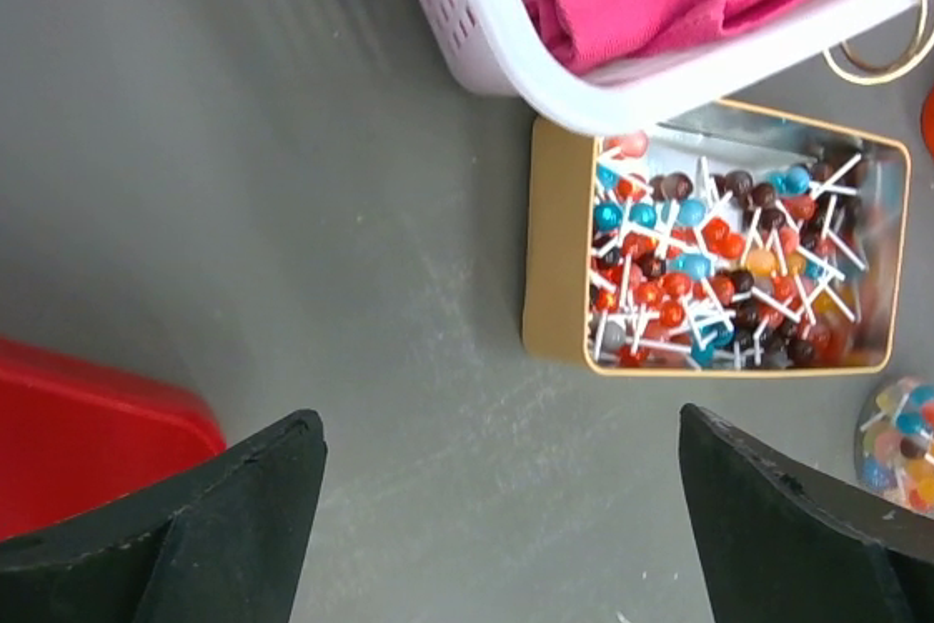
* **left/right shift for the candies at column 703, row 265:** right 10 cm
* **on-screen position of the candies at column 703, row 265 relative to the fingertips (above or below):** above
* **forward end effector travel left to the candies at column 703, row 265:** 15 cm
